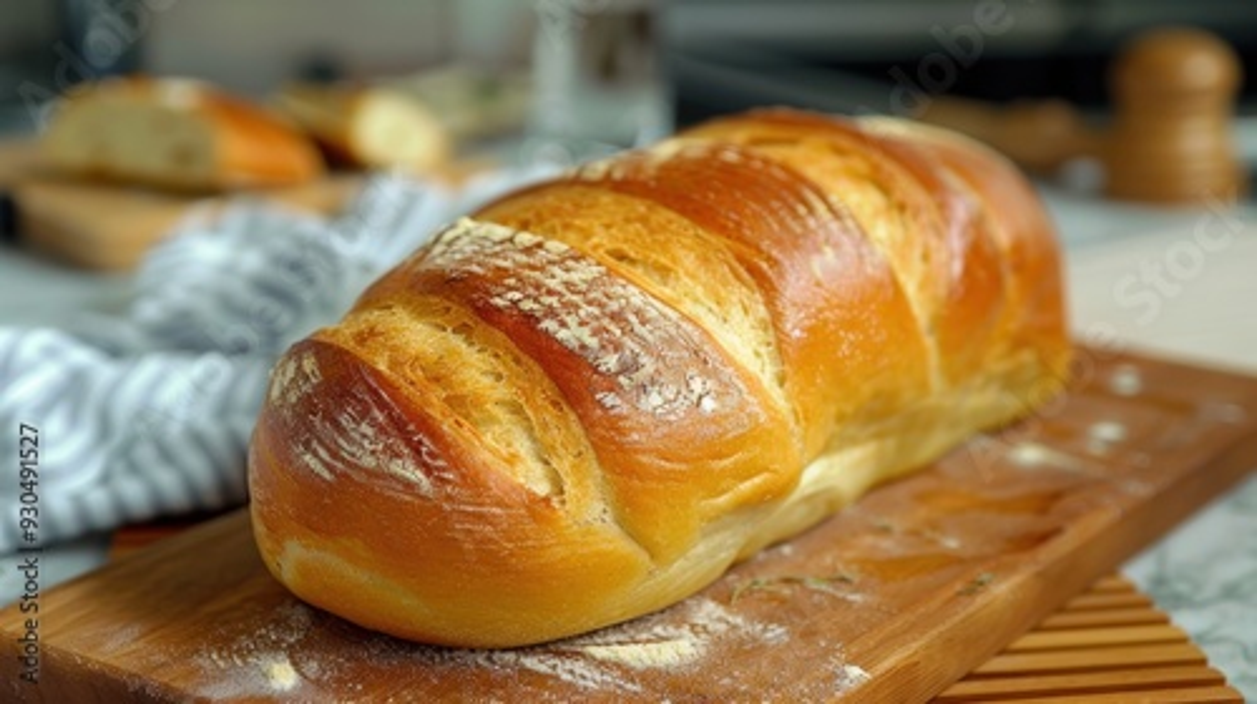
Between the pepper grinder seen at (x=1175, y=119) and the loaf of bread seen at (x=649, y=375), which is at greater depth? pepper grinder
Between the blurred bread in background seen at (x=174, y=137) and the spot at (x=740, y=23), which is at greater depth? spot at (x=740, y=23)
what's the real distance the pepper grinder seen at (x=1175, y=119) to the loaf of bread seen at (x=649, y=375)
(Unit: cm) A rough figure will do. 69
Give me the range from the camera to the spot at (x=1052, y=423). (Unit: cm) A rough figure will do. 93
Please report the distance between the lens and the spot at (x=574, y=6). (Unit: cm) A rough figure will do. 135
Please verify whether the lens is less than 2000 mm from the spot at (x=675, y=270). yes
